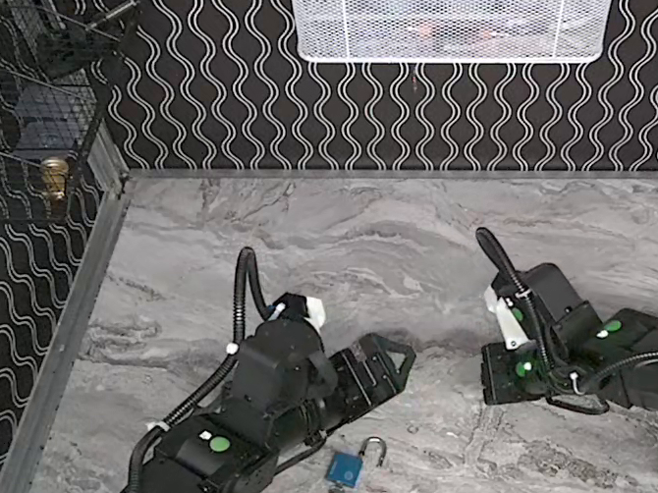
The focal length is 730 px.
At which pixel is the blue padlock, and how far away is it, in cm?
(345, 469), 90.2 cm
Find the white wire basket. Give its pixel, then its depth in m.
(545, 6), 0.958 m
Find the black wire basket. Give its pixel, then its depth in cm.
(5, 130), 94.5 cm
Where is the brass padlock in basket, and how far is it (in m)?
(55, 169), 0.822 m
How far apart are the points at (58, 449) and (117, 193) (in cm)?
46.6
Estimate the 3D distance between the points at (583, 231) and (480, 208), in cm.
16.7
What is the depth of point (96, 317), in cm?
105.2
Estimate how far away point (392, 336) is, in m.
1.032
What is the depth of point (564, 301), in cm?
70.3
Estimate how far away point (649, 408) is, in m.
0.629
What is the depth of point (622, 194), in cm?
120.2
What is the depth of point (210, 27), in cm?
105.4
